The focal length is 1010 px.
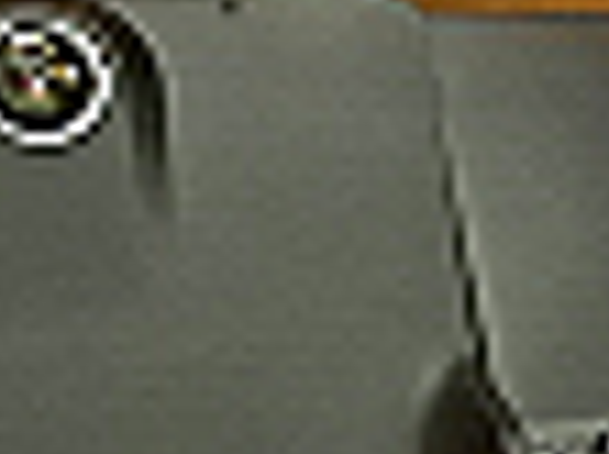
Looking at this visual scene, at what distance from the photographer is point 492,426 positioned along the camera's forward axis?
0.408 meters

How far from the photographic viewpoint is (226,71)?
457 millimetres

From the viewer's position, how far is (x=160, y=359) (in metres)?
0.414

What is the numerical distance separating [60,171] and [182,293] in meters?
0.068

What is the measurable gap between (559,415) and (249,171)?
0.174 metres

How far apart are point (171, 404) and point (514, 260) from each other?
0.570ft

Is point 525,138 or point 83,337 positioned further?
point 525,138

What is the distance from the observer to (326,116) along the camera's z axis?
0.456 meters

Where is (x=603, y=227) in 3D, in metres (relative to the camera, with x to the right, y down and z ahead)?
(0.151, -0.001, 0.494)

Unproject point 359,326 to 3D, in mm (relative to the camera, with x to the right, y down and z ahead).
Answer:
(24, 42, 424)

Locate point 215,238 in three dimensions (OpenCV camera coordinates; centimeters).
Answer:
(-3.5, 0.5, 43.2)

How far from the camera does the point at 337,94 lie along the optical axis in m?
0.460

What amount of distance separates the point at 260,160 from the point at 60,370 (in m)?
0.118

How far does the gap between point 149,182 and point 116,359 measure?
75 millimetres

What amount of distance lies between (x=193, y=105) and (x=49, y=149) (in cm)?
6.0

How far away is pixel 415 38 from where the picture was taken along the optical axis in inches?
18.71

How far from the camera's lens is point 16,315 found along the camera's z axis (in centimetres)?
41.5

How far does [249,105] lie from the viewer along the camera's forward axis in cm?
45.4

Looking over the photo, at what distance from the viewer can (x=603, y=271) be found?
48.2cm
